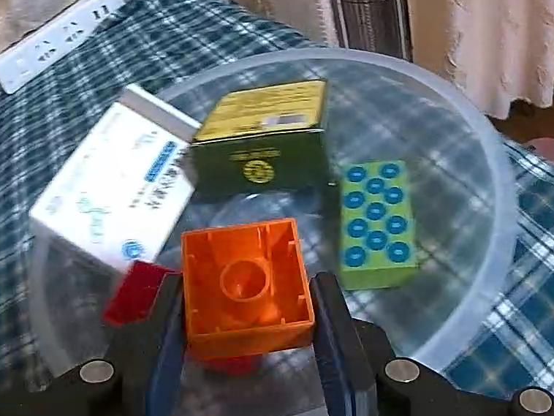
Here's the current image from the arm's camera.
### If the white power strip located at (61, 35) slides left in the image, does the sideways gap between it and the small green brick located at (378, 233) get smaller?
no

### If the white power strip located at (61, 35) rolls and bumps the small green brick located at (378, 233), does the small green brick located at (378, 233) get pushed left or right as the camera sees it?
right

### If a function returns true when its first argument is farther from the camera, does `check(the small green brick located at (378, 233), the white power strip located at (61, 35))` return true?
no

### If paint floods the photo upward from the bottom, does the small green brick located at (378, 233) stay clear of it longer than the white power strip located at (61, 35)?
no

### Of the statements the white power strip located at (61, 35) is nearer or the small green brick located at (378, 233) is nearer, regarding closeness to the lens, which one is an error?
the white power strip is nearer

